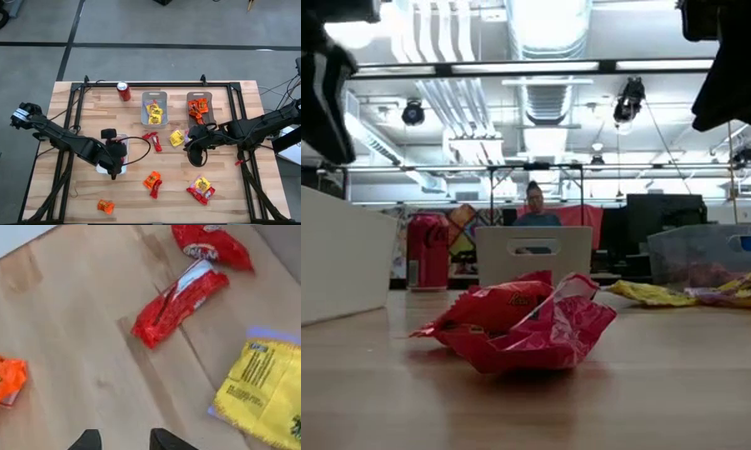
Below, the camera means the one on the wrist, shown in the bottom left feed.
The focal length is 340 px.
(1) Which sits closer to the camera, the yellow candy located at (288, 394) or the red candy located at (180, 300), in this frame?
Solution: The yellow candy
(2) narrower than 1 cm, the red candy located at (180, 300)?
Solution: No
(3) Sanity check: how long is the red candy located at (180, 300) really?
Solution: Approximately 7.8 cm
